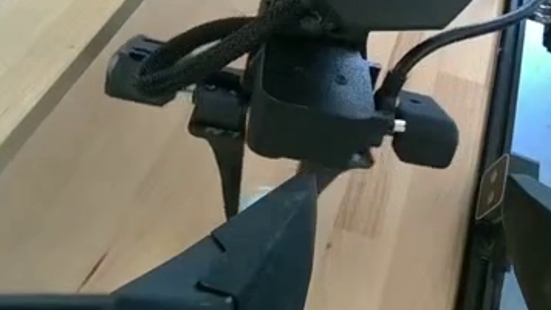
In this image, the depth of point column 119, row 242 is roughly 14 in.
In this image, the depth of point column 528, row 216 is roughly 3 in.
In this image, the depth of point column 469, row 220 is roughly 15 in.
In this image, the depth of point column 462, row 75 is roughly 18 in.
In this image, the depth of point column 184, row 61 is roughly 9 in.
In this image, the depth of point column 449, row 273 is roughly 14 in.
